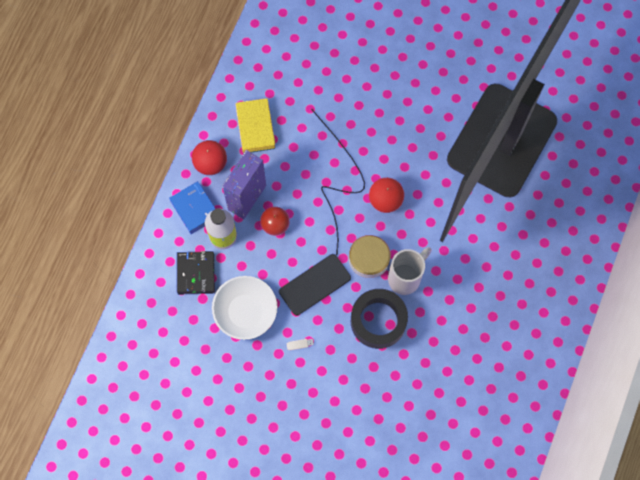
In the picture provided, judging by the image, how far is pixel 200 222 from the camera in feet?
8.064

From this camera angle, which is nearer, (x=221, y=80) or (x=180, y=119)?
(x=221, y=80)

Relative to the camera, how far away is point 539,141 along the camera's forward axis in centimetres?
253.1

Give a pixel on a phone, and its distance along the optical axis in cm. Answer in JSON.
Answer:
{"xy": [314, 284], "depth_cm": 244.5}

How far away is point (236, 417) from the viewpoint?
237.8 cm

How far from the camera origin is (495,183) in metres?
2.505

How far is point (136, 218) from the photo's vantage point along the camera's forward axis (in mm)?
3200

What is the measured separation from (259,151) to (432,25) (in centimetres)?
47.5

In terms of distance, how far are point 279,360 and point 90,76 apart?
1266 mm

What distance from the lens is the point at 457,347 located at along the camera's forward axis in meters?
2.419

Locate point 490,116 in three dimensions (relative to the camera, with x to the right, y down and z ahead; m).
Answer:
(0.363, -0.263, 2.546)

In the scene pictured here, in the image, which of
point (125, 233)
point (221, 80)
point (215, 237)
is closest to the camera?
point (215, 237)

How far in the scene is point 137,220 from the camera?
319.8 centimetres

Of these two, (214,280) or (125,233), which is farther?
(125,233)

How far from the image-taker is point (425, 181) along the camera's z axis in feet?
8.255

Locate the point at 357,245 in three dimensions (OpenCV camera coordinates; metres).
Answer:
(0.076, 0.011, 2.441)

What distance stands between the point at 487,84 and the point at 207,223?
2.258 feet

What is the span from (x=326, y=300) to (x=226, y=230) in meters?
0.255

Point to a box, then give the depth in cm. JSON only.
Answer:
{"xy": [195, 272], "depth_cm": 243.2}
